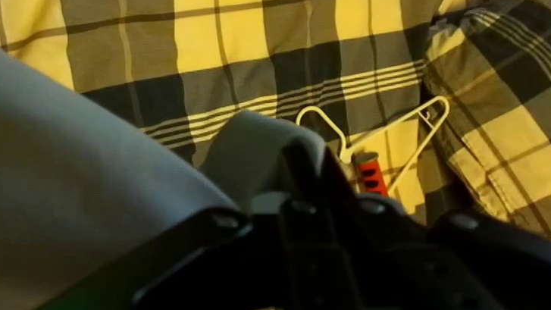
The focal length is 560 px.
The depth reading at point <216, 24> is 76.1 centimetres.
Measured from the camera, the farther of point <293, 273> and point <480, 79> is point <480, 79>.
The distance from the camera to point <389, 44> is 98.0 centimetres.
